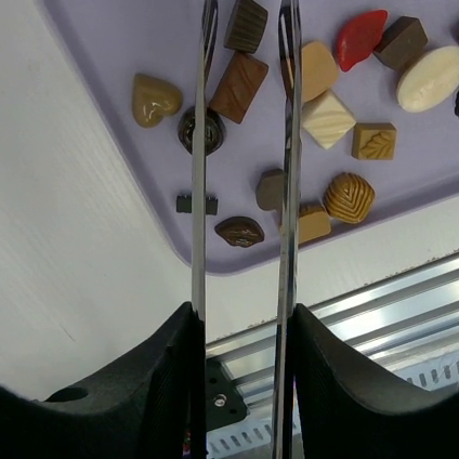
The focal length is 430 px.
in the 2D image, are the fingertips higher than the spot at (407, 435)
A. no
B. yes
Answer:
B
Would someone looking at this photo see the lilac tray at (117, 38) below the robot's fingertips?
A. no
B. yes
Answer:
A
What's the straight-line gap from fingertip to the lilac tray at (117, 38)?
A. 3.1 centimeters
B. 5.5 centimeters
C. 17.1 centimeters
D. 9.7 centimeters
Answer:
C
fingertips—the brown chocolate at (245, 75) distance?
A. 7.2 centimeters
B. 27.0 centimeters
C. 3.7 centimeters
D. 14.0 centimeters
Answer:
D
